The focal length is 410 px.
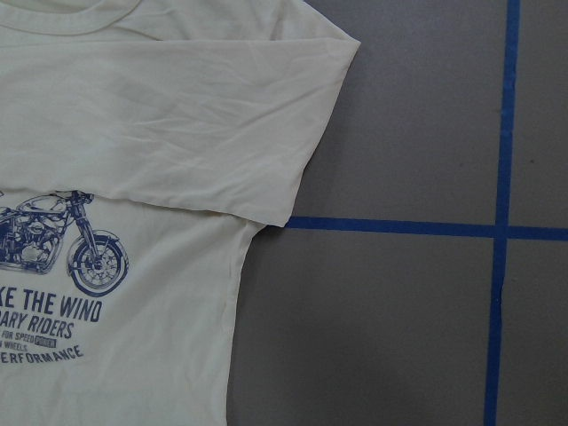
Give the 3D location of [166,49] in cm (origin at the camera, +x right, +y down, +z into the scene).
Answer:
(-9.7, -13.3, 33.6)

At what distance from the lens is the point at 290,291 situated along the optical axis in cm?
33.4

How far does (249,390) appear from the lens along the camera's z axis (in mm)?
335

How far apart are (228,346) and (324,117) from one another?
19.7 cm

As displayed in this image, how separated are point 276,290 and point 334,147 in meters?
0.125

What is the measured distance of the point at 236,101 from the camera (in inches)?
12.98

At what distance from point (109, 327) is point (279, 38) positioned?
0.271 metres

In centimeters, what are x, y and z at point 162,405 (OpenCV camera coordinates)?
(-9.9, 15.7, 33.2)

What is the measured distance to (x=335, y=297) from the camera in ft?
1.089

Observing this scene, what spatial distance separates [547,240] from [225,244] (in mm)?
255

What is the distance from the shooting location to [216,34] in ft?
1.101

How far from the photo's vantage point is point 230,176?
1.065ft

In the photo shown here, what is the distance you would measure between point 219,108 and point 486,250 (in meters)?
0.242

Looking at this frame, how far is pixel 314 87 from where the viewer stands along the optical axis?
0.321 metres

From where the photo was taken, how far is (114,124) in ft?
1.107

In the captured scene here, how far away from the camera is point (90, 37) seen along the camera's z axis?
0.343 meters

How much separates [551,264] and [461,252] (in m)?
0.071

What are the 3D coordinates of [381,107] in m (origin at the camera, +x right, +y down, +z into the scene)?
(0.077, -0.084, 0.330)
